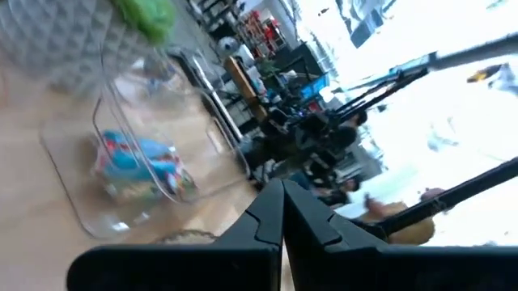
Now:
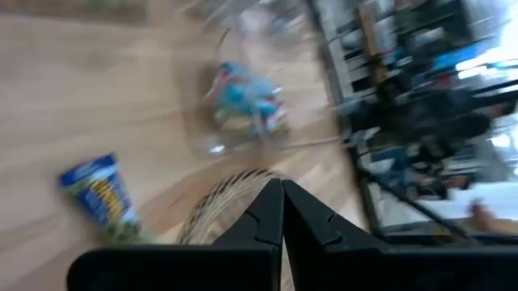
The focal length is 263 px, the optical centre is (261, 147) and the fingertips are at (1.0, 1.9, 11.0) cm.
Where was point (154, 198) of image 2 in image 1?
out of view
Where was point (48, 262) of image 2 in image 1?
out of view
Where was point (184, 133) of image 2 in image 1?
[73, 219]
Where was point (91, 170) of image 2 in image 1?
out of view
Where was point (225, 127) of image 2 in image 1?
[122, 198]
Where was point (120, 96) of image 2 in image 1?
out of view
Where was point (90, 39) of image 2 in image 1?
out of view
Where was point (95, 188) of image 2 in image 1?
out of view
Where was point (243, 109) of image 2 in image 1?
[138, 174]
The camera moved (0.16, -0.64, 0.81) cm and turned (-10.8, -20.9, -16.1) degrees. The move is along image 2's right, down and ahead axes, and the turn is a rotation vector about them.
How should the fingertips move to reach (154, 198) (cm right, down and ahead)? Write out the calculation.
Same point in image 1: out of view, so can't triangulate
Estimated depth ≈ 25.3 cm
Right of the camera = (x - centre x) * depth / focal length = (154 - 261) * 25.3 / 263 = -10.3 cm
Down from the camera = (y - centre y) * depth / focal length = (198 - 147) * 25.3 / 263 = 4.9 cm
Offset = (right, down, depth) - fingertips = (-10.3, 4.9, 25.3) - (1.0, 1.9, 11.0) = (-11.3, 3.0, 14.3) cm
Between the fingers? no
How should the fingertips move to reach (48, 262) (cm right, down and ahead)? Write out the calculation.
Same point in image 1: out of view, so can't triangulate
Estimated depth ≈ 18.0 cm
Right of the camera ≈ -14.8 cm
Down from the camera ≈ 8.0 cm
Offset = (right, down, depth) - fingertips = (-14.8, 8.0, 18.0) - (1.0, 1.9, 11.0) = (-15.8, 6.1, 7.0) cm
Between the fingers? no
